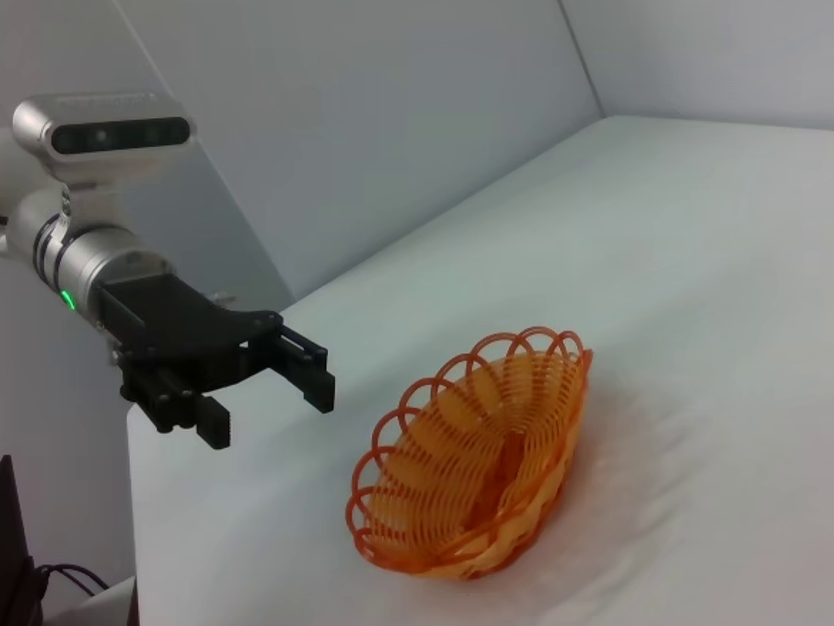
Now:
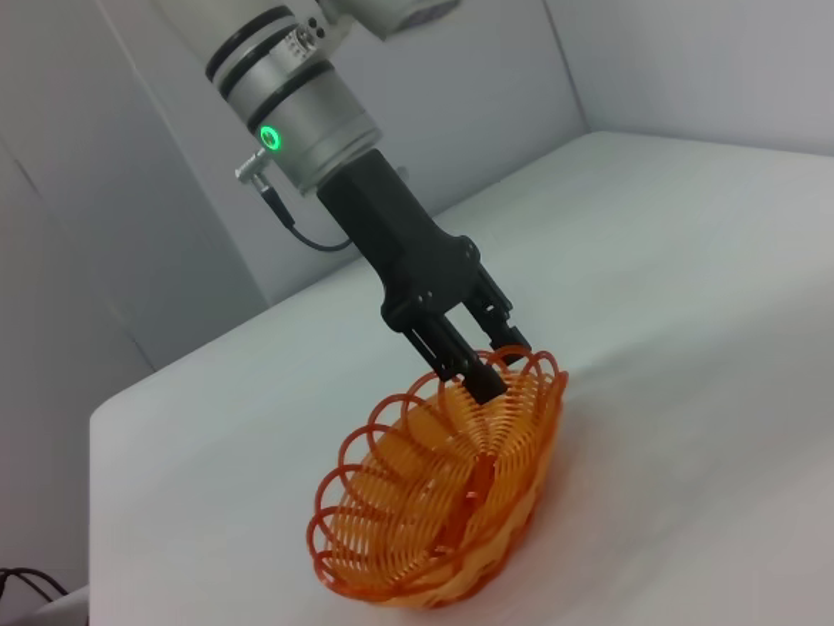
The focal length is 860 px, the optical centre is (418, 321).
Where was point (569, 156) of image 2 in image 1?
[585, 141]
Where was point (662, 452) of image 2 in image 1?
[685, 427]
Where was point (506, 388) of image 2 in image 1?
[533, 368]
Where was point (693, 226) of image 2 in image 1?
[710, 206]
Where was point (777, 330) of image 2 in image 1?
[795, 305]
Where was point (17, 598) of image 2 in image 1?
[60, 593]
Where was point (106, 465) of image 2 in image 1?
[145, 459]
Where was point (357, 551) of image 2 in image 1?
[394, 527]
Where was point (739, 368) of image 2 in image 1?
[758, 343]
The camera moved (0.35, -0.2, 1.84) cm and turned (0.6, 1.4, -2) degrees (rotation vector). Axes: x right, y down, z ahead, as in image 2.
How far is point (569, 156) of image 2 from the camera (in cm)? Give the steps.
Match in image 1: (585, 141)
Lens distortion: small
With the camera's turn undone = (585, 141) rotated by (-0.6, -1.4, 2) degrees = (569, 157)
Parallax in y = 157 − 156 = 1 px, too small to triangulate
Estimated depth ≈ 98.4 cm
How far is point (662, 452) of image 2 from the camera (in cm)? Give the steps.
Match in image 1: (685, 427)
Lens distortion: small
With the camera's turn undone = (685, 427) rotated by (-0.6, -1.4, 2) degrees = (659, 444)
Parallax in y = 444 − 452 = -8 px, too small to triangulate
Estimated depth ≈ 47.4 cm
